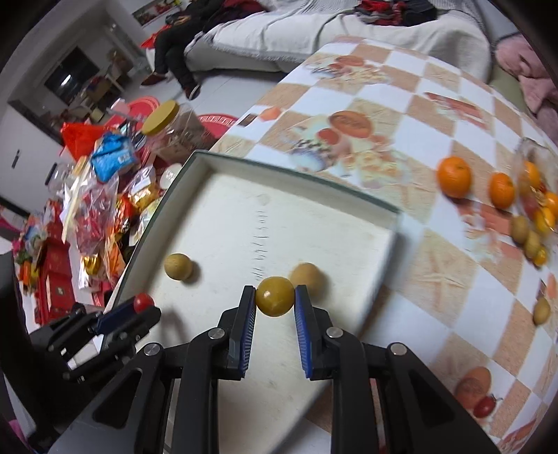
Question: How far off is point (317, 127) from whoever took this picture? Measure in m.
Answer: 0.216

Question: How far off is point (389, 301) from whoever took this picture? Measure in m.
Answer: 0.144

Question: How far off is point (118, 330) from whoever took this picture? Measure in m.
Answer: 0.124

